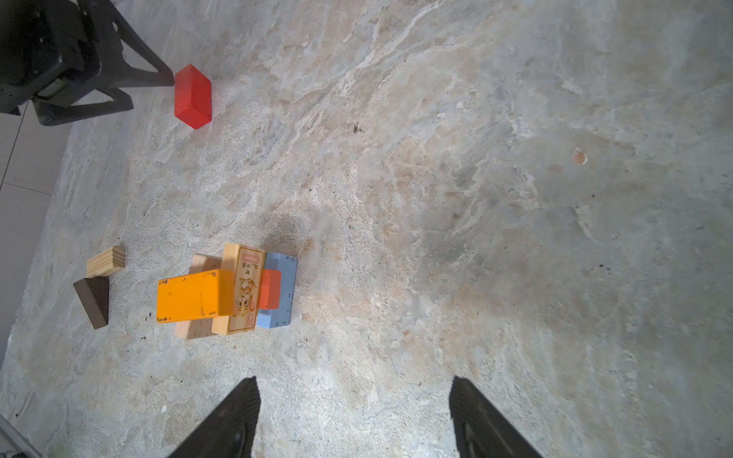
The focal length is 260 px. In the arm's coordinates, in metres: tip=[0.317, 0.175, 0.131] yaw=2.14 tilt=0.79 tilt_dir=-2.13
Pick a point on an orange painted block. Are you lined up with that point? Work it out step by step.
Orange painted block: at (271, 275)
Where the gripper would land if it went straight down: (409, 350)
Offset right in the picture ~ -0.099 m
Offset up in the picture ~ 0.054 m
Picture right, in the arm's axes = (cos(yaw), sin(yaw)) = (cos(2.14), sin(2.14)) = (-0.539, 0.842)
Picture up, in the arm's axes = (-sin(yaw), cos(yaw)) = (-0.842, -0.539)
Move = offset right * picture right + offset up * picture up = -0.099 * (-0.539, 0.842) + 0.054 * (-0.842, -0.539) = (0.008, -0.112) m
New position = tip + move = (0.317, 0.175) + (0.008, -0.112) = (0.325, 0.063) m
Length of the move = sqrt(0.008**2 + (-0.112)**2) = 0.112 m
Lined up (within 0.02 m)? 0.112 >= 0.02, so no
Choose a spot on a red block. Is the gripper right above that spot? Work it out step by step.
Red block: at (192, 83)
Where the gripper would land if it went straight down: (409, 350)
Offset right in the picture ~ -0.240 m
Offset up in the picture ~ 0.283 m
Picture right, in the arm's axes = (cos(yaw), sin(yaw)) = (cos(2.14), sin(2.14)) = (-0.539, 0.842)
Picture up, in the arm's axes = (-sin(yaw), cos(yaw)) = (-0.842, -0.539)
Move = offset right * picture right + offset up * picture up = -0.240 * (-0.539, 0.842) + 0.283 * (-0.842, -0.539) = (-0.109, -0.355) m
New position = tip + move = (0.317, 0.175) + (-0.109, -0.355) = (0.208, -0.180) m
Length of the move = sqrt((-0.109)**2 + (-0.355)**2) = 0.371 m
Lined up (within 0.02 m)? 0.371 >= 0.02, so no
